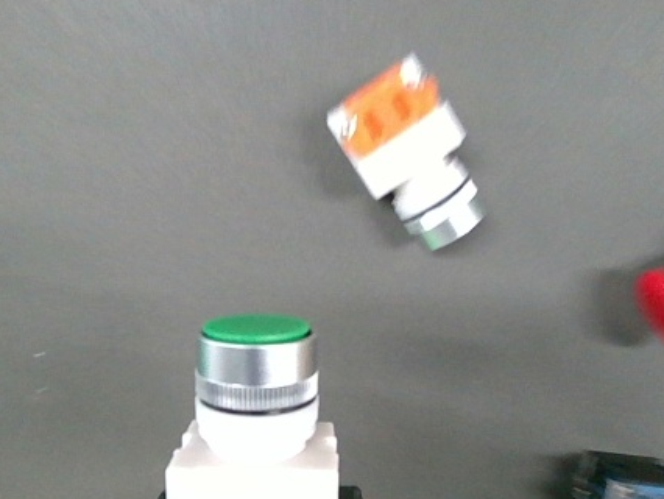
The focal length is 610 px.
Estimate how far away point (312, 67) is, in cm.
23.1
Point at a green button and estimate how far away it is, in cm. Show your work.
Location: (251, 328)
Endpoints: (203, 329), (310, 329)
Size in the image = 310 - 203 = 107 px
True size ~ 2.3 cm
Depth = focal length * true size / size in the image = 610 * 2.3 / 107 = 13.1 cm
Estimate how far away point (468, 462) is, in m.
0.274
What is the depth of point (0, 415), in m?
0.279
